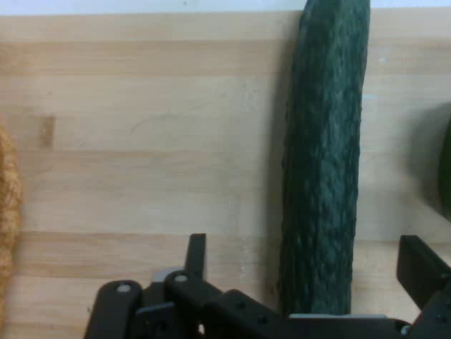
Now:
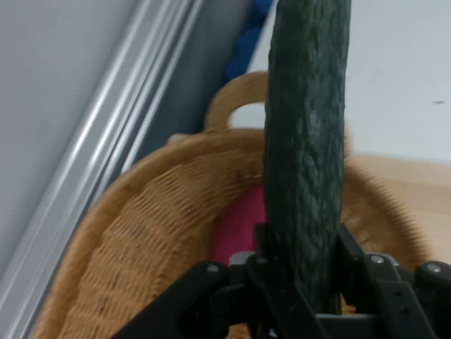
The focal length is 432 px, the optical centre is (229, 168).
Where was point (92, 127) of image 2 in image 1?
out of view
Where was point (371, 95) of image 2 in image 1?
out of view
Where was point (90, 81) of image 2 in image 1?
out of view
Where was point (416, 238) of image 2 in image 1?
out of view
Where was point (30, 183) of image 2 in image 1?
out of view
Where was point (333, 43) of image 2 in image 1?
moved
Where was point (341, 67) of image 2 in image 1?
moved
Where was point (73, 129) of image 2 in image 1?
out of view
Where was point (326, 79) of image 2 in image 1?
moved
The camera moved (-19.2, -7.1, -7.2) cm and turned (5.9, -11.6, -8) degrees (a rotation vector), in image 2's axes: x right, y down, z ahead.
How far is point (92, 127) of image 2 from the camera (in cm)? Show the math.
In image 1: out of view, so can't triangulate
Depth by eye ≈ 49.3 cm
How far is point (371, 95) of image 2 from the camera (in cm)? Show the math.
In image 1: out of view, so can't triangulate
Depth by eye ≈ 42.0 cm
